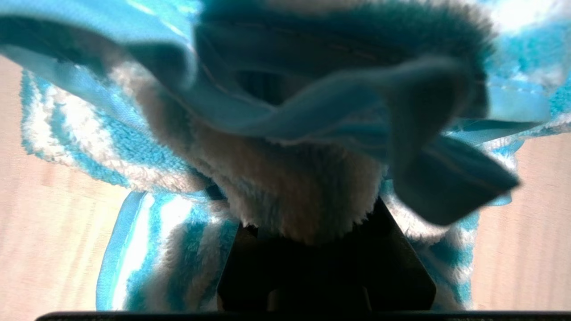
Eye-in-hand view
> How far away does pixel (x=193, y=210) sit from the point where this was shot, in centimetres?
12.3 cm
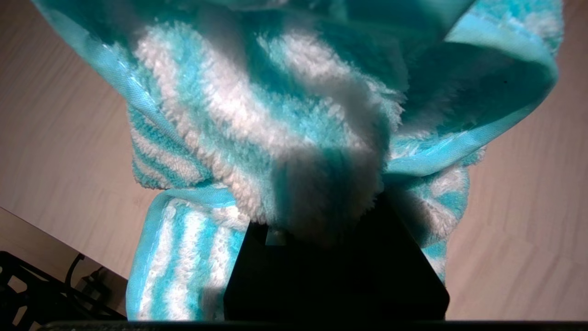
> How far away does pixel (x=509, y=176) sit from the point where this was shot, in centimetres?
23.4 cm
